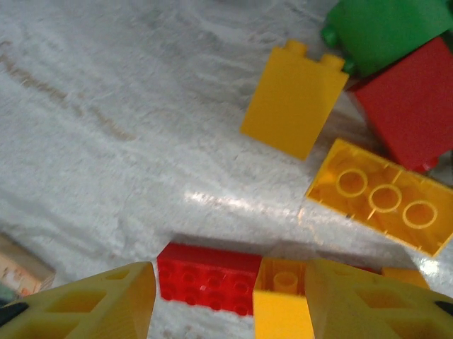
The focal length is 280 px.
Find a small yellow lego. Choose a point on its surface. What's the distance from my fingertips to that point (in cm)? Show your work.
Where the fingertips would meet: pixel (230, 274), depth ≈ 9.3 cm
Small yellow lego: pixel (299, 88), depth ≈ 11.1 cm
Forward = object depth - fingertip depth = 11.1 - 9.3 = 1.8 cm
Right of the fingertips ≈ 2.8 cm
Down from the fingertips ≈ -6.8 cm
Total distance = sqrt(forward^2 + right^2 + down^2) = sqrt(1.8^2 + 2.8^2 + (-6.8)^2) = 7.6 cm
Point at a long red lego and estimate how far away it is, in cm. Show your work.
Location: (216, 279)
Edge pixels: (201, 305), (211, 248)
Span in the image = sqrt((211 - 201)^2 + (305 - 248)^2) = 58 px
Physical span ≈ 3.5 cm
Distance = focal length * physical span / span in the image = 280 * 3.5 / 58 = 16.9 cm
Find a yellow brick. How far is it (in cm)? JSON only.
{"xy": [280, 307], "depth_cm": 14.3}
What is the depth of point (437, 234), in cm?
12.2
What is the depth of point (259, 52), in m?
0.140
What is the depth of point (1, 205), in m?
0.224
